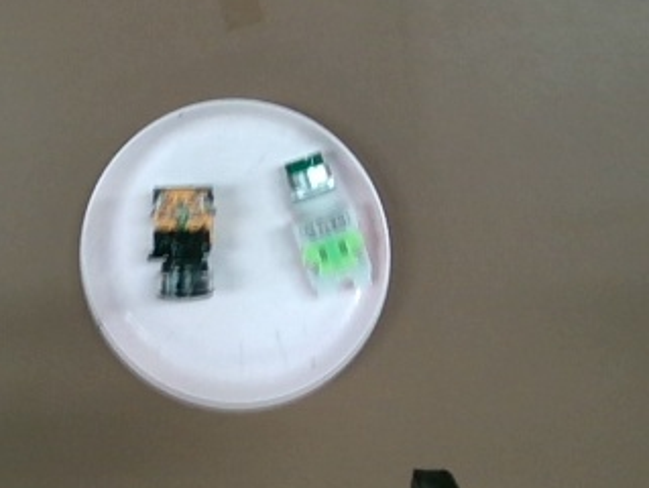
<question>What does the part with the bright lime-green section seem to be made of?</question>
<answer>It seems to be made of plastic, partly clear.</answer>
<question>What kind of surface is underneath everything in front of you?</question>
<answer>It is a plain, flat brown surface.</answer>
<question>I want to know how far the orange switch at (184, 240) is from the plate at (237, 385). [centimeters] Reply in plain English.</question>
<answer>Measured in 3D, the distance from the orange switch at (184, 240) to the plate at (237, 385) is 10.0 centimeters.</answer>
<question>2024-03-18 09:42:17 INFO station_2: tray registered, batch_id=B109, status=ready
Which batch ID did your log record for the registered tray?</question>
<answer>The log recorded batch ID B109.</answer>
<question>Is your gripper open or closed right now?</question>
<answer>Can't tell from this view</answer>
